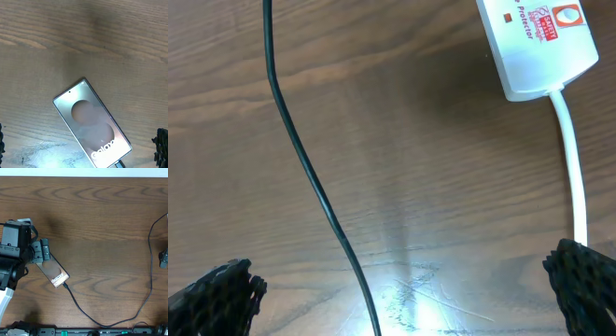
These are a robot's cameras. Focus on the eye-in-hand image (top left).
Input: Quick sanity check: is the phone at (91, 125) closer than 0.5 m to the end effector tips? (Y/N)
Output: Y.
